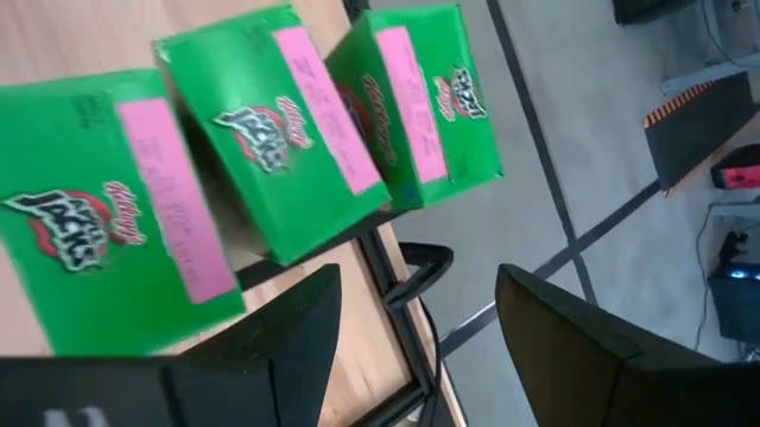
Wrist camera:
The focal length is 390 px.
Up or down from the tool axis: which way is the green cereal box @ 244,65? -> up
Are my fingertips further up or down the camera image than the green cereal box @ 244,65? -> down
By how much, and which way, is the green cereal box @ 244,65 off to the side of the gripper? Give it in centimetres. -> left 5.0 centimetres
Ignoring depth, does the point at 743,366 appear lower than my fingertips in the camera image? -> yes
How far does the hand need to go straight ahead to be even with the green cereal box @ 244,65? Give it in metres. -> 0.019 metres
